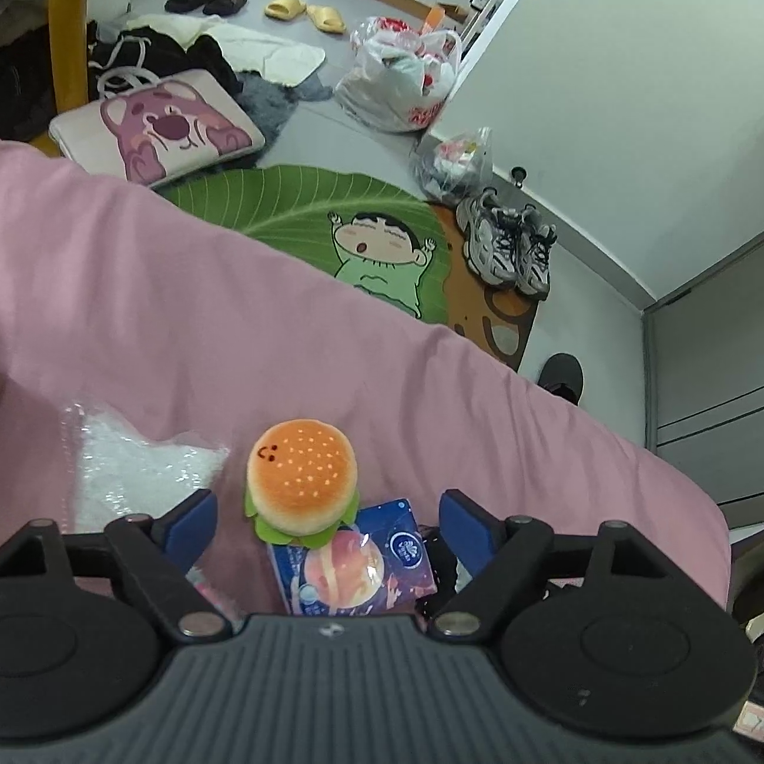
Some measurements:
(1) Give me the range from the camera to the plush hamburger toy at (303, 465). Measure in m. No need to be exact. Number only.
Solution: 0.18
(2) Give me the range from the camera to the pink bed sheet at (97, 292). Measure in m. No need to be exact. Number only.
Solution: 0.19
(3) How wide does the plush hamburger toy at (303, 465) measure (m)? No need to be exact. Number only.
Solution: 0.04
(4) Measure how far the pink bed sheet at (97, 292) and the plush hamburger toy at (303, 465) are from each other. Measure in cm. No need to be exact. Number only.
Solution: 13
